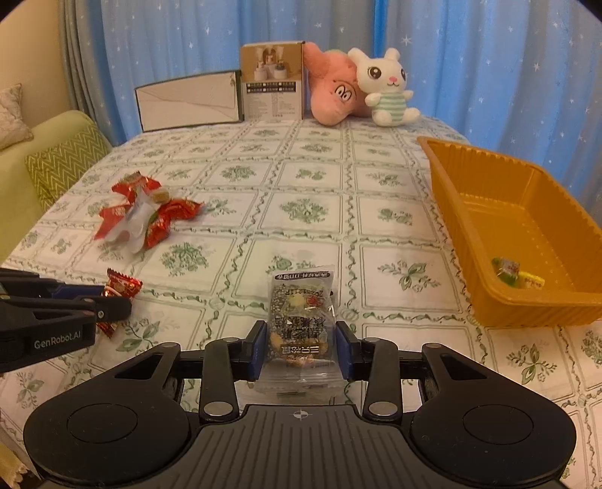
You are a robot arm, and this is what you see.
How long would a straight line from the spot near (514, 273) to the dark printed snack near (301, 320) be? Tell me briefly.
I get 20.0 cm.
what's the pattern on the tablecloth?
green leafy plants inside squares
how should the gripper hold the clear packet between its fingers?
squeeze it gently so the thin plastic doesn't tear and the contents don't get crushed.
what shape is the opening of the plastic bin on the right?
rectangular
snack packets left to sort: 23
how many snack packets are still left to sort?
there are 23 snack packets left to sort.
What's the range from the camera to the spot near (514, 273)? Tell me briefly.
Depth: 19.8 cm.
